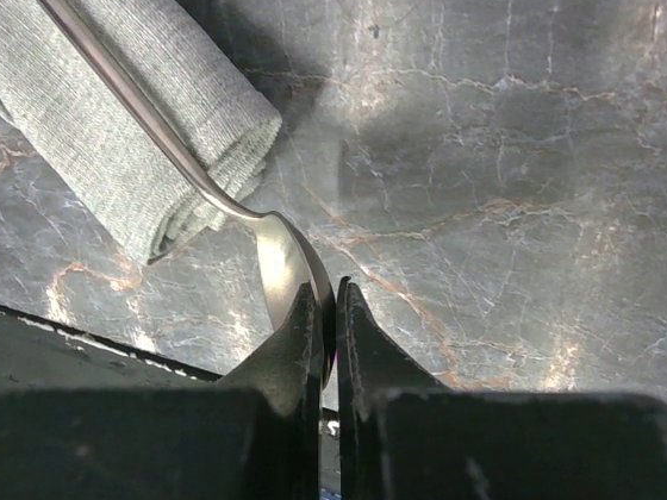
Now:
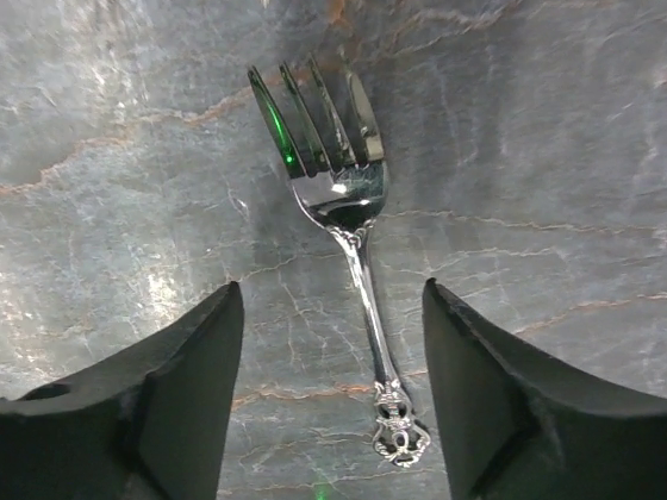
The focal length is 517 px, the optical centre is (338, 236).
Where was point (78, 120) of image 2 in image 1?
out of view
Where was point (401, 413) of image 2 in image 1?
out of view
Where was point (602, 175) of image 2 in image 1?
out of view
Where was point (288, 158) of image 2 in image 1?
out of view
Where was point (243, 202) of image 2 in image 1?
out of view
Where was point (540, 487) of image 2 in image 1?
on the gripper
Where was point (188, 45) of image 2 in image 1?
out of view
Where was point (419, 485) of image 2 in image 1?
out of view
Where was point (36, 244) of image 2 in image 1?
out of view
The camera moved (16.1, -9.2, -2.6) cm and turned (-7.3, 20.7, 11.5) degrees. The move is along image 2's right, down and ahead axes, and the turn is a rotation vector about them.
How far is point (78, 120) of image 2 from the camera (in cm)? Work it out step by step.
In image 1: out of view, so can't triangulate
Depth by eye ≈ 13.3 cm
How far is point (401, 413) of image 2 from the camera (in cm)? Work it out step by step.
In image 1: out of view, so can't triangulate
Depth by eye ≈ 22.0 cm
